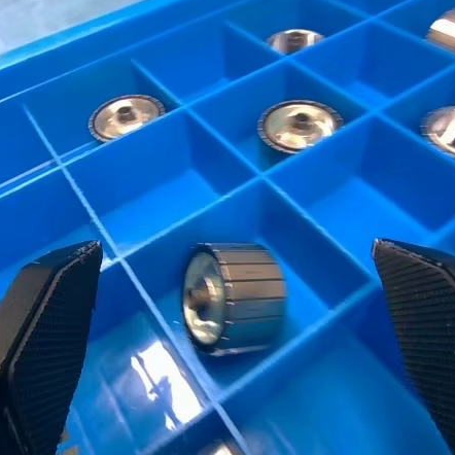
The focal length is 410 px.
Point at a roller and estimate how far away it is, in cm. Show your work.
Location: (234, 295)
Edges: (233, 244), (233, 353)
Size in pixels = 353 - 244 = 109 px
Physical size ≈ 3.3 cm
Distance from the camera = focal length * physical size / size in pixels = 410 * 3.3 / 109 = 12.4 cm
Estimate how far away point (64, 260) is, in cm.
8.3
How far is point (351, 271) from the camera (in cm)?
12.2
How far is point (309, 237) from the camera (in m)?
0.13
